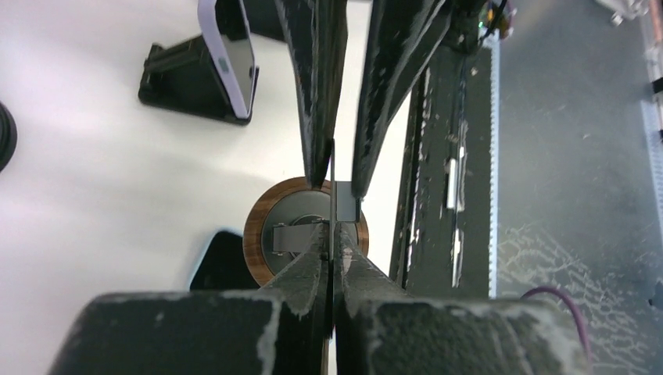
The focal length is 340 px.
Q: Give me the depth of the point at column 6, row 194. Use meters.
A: 0.291
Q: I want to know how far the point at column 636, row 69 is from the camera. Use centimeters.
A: 67.1
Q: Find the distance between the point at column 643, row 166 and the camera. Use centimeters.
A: 59.1
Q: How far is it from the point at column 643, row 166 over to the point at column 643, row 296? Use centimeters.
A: 23.4
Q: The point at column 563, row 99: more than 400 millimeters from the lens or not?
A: Yes
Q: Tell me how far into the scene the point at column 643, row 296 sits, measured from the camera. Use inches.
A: 19.7
